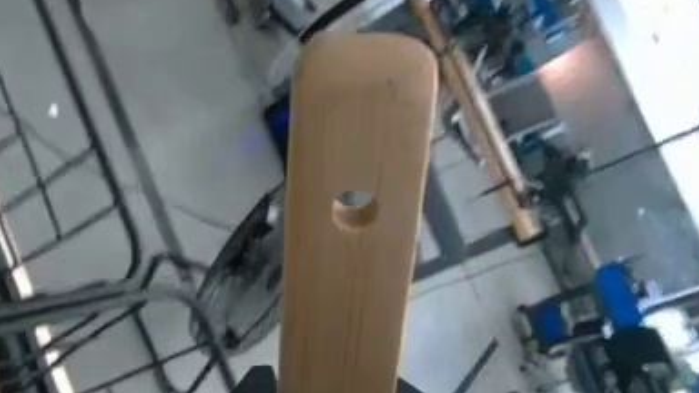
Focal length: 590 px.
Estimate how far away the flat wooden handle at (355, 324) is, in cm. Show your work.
Physical size ~ 1.5 cm
Edges: (283, 320), (405, 328)
Size in the image = sqrt((405 - 283)**2 + (328 - 320)**2) = 122 px
Distance from the camera = focal length * physical size / size in the image = 590 * 1.5 / 122 = 7.3 cm
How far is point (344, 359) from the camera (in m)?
0.077
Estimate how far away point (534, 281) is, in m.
4.989
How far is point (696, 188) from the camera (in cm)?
335.3
